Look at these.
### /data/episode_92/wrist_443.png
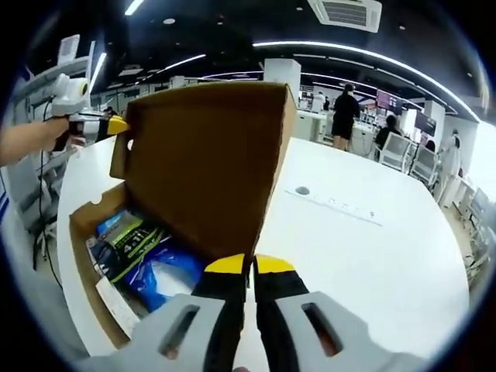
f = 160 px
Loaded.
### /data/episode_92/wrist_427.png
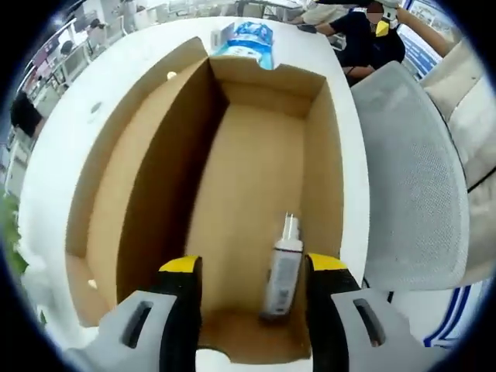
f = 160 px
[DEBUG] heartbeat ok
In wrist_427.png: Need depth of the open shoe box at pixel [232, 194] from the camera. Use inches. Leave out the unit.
7.5
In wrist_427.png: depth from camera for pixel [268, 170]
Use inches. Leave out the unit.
8.0
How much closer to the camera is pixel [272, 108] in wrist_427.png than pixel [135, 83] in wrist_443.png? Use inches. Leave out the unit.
165.3
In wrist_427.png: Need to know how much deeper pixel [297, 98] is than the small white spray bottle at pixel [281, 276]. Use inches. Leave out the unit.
2.5
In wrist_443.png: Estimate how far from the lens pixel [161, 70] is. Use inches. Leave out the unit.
179.4
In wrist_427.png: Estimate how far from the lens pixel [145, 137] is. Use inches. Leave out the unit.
4.5
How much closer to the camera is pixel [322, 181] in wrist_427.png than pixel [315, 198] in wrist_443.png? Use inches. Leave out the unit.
10.1
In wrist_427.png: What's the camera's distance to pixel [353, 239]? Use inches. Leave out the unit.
7.4
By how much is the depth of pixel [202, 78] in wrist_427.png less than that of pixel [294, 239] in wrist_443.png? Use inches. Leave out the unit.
5.0
